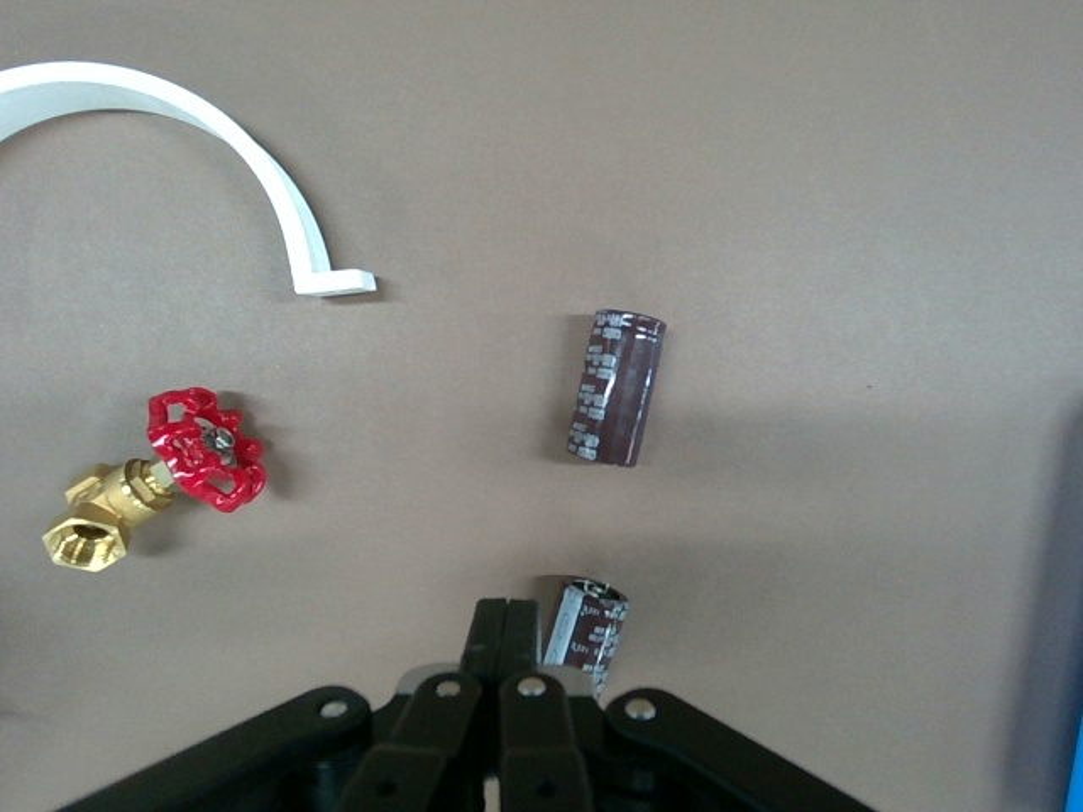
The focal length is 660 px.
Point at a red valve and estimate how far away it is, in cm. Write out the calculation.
Pixel: (212, 460)
Endpoints: (171, 391), (244, 503)
Size in the image = √((244 − 171)² + (503 − 391)²) = 134 px
Actual size ≈ 4.9 cm
Distance = focal length × actual size ÷ size in the image = 660 × 4.9 ÷ 134 = 24.1 cm
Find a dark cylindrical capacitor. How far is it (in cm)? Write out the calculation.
Pixel: (626, 339)
Endpoints: (600, 461), (631, 313)
Size in the image = √((631 − 600)² + (461 − 313)²) = 151 px
Actual size ≈ 6.0 cm
Distance = focal length × actual size ÷ size in the image = 660 × 6.0 ÷ 151 = 26.2 cm
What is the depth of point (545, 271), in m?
0.284
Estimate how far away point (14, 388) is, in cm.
26.2
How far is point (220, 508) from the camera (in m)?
0.237
